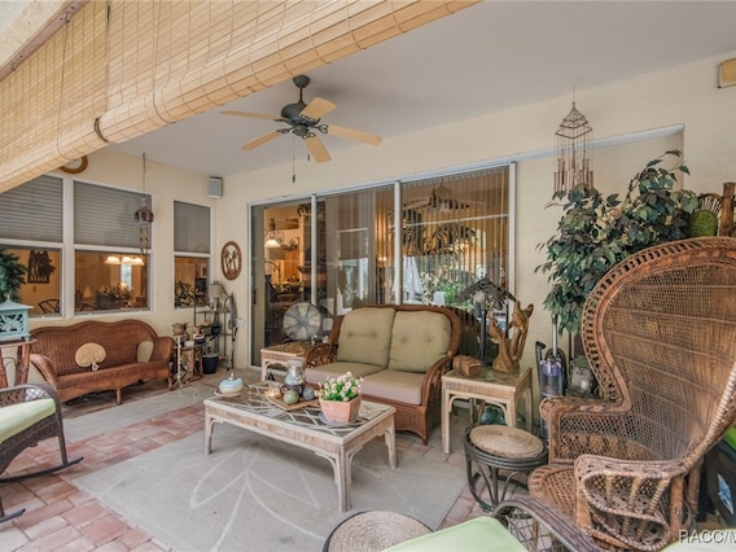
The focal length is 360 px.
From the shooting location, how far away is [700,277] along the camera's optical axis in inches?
66.7

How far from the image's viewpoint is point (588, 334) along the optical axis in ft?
6.78

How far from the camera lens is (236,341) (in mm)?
5667

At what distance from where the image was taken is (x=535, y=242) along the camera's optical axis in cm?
349

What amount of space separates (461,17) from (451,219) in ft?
6.69

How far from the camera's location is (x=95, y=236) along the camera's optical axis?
4.41 m

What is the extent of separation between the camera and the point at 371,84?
119 inches

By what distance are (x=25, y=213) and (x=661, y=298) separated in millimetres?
5711

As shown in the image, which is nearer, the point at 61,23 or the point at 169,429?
the point at 61,23

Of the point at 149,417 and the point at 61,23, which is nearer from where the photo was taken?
the point at 61,23

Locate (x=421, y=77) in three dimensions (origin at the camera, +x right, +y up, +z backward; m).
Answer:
(0.43, 1.61, -2.90)

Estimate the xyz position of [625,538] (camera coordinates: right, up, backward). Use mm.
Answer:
(981, -1002, -1383)

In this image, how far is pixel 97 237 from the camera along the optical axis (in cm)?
443

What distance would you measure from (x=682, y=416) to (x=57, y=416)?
370cm

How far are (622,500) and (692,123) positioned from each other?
2879mm

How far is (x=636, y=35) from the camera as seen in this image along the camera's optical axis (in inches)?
95.6

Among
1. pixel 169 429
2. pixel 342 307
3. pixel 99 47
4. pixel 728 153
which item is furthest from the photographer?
pixel 342 307

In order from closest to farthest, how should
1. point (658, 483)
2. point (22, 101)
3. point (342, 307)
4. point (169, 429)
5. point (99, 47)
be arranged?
point (658, 483) → point (99, 47) → point (22, 101) → point (169, 429) → point (342, 307)

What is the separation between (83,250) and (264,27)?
14.7 ft

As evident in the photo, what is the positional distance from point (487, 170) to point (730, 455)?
2.88 meters

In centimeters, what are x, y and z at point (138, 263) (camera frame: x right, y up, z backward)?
(-317, 17, -483)

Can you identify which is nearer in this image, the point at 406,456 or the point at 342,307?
the point at 406,456

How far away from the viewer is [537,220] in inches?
137
